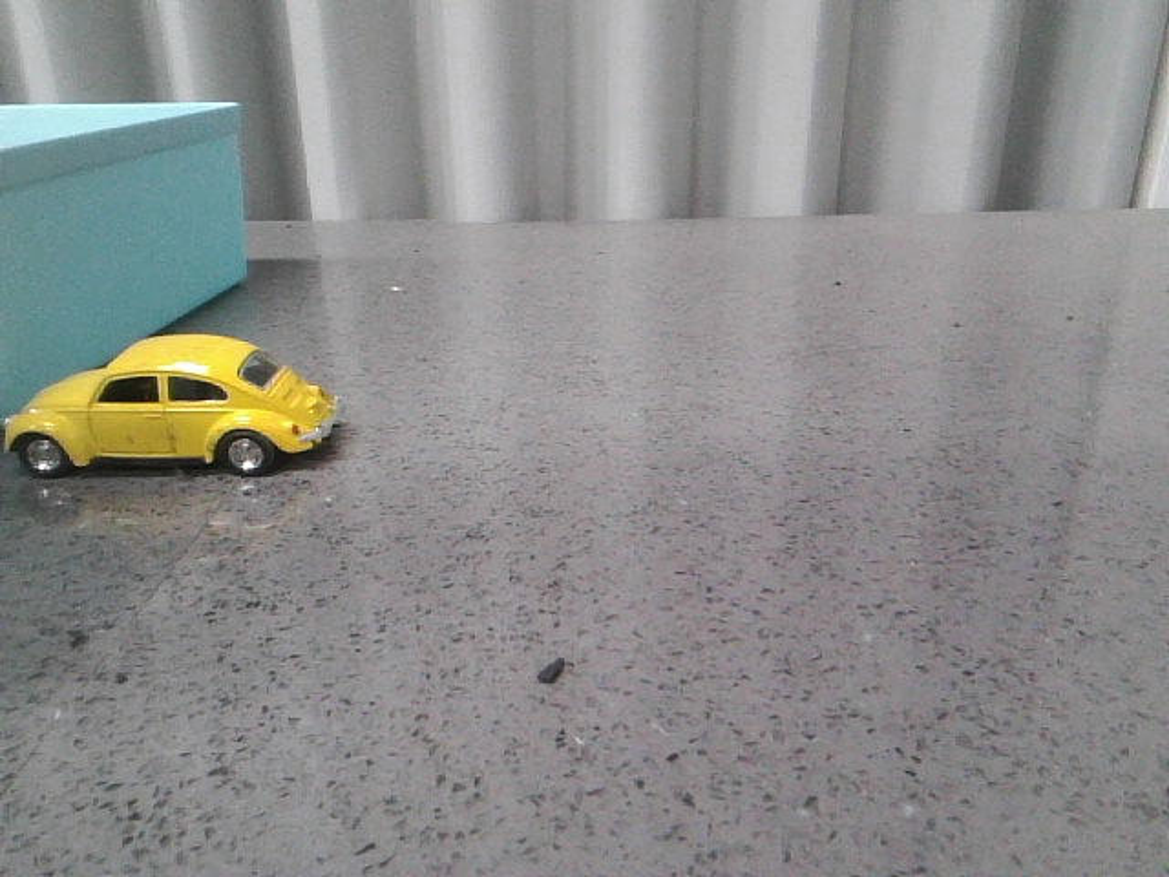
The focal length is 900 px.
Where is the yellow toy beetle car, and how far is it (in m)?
(176, 397), 0.301 m
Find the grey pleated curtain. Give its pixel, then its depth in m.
(351, 108), 0.708 m
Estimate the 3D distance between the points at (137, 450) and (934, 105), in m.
0.643
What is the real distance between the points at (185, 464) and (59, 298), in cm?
12.1
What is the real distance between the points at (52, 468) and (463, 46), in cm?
48.9
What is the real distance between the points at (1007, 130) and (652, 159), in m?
0.328
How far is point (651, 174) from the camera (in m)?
0.710
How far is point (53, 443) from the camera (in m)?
0.304
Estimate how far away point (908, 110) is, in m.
0.727
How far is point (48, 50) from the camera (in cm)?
68.4
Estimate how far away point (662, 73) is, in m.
0.689
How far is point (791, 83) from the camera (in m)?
0.685
